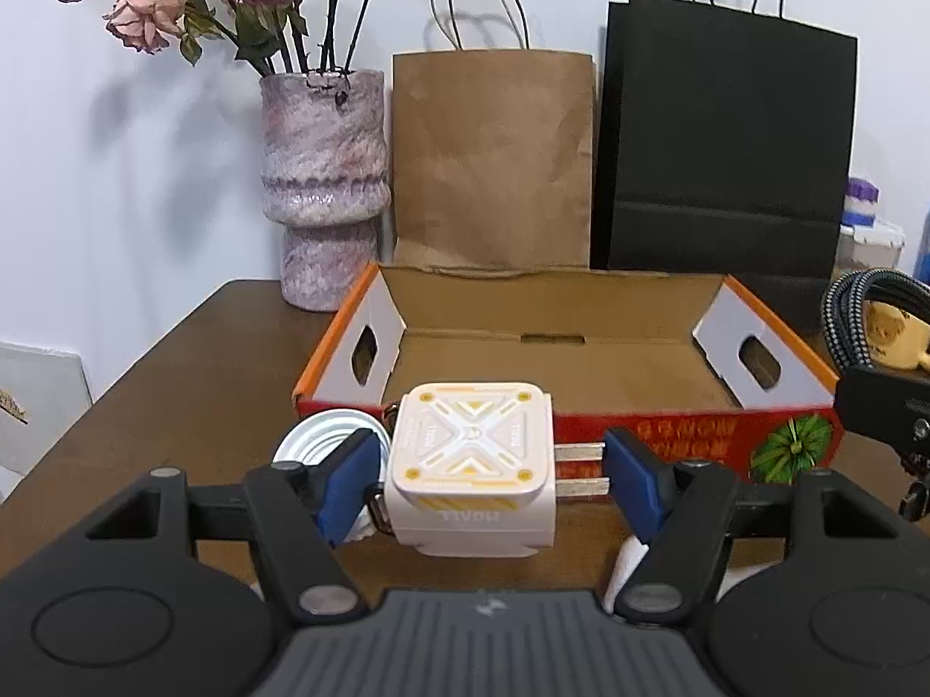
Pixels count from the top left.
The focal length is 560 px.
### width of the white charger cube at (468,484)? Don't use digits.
Forty millimetres.

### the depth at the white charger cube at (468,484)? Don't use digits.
One hundred twenty-four millimetres.

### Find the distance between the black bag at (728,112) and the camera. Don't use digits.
Four hundred sixty-seven millimetres.

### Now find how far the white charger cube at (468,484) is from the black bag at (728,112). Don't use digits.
Four hundred sixty-six millimetres.

